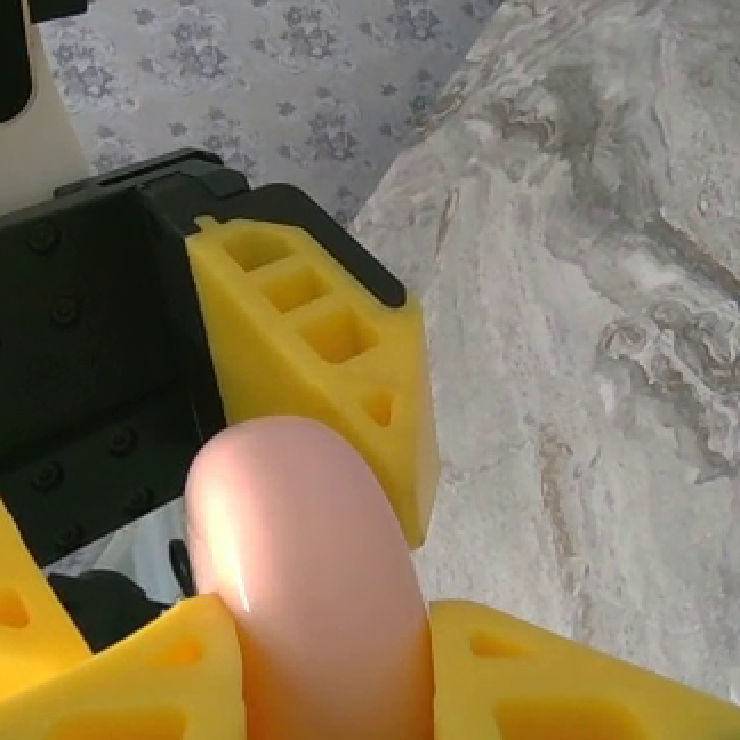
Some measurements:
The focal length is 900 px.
up/down move to align with the charging case at (302, 551) (tool frame):
1.6cm up.
L/R offset to the charging case at (302, 551):
0.4cm left.
the charging case at (302, 551) camera range:
8.4cm.
